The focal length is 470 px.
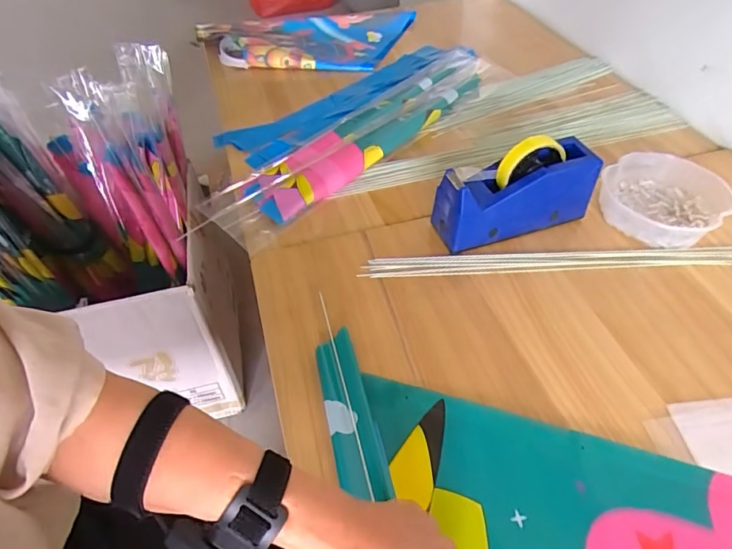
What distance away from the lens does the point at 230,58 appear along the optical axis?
1.019 metres

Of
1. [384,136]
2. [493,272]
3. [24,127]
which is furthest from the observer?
[24,127]

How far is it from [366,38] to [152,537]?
1083 mm

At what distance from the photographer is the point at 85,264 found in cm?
94.9

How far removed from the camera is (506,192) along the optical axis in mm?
586

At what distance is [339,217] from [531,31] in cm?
89.3

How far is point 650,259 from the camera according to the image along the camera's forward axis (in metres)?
0.605

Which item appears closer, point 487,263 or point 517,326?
point 517,326

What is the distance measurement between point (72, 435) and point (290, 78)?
931 mm

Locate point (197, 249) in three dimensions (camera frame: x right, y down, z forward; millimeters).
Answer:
(-289, -43, 812)

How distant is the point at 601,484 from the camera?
42.3 centimetres

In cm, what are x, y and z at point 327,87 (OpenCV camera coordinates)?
(-8.6, -41.5, 105.1)

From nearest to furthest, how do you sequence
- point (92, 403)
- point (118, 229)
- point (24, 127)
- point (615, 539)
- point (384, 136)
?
point (92, 403), point (615, 539), point (384, 136), point (24, 127), point (118, 229)

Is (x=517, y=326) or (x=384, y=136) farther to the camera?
(x=384, y=136)

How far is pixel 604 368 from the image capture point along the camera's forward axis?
0.512 meters

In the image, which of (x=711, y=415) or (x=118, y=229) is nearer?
(x=711, y=415)

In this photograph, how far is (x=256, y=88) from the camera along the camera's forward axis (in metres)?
1.110

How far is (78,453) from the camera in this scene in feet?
0.957

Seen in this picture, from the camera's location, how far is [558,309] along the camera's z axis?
0.565 metres

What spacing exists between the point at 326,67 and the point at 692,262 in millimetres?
780

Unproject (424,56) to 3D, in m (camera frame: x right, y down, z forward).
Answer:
(0.124, -0.463, 1.007)

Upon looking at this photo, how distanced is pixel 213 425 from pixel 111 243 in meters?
0.786

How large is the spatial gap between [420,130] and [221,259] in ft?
1.682
